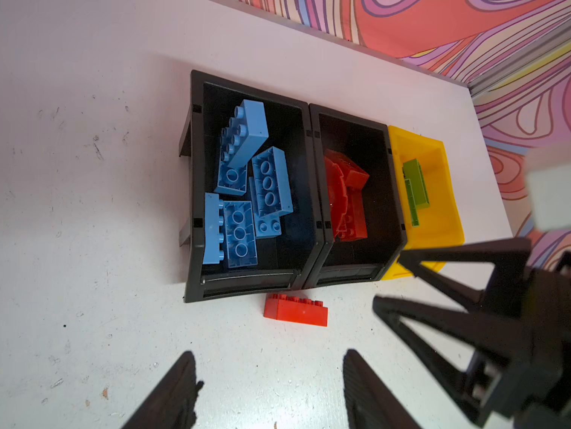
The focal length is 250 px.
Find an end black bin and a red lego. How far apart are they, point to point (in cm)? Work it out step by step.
End black bin: at (289, 252), depth ≈ 27.1 cm
Red lego: at (299, 310), depth ≈ 27.3 cm
Gap across the image ≈ 6.0 cm
Depth gap = 27.3 - 27.1 = 0.2 cm
Distance = √(gap across the image² + depth gap²) = √(6.0² + 0.2²) = 6.0 cm
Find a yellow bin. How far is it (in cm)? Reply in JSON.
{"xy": [440, 231], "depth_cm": 37.7}
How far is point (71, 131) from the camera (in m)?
0.23
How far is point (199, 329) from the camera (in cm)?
24.7
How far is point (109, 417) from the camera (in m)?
0.20
